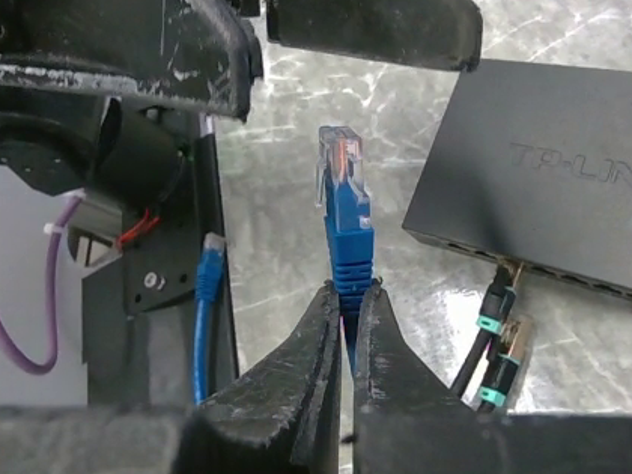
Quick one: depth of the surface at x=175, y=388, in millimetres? 372 mm
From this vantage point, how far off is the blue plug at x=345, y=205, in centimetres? 13 cm
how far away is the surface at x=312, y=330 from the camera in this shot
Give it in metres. 0.11 m
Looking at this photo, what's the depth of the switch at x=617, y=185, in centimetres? 25 cm
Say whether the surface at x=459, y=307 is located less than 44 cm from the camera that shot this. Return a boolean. true
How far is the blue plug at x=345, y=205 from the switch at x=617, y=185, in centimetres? 17 cm
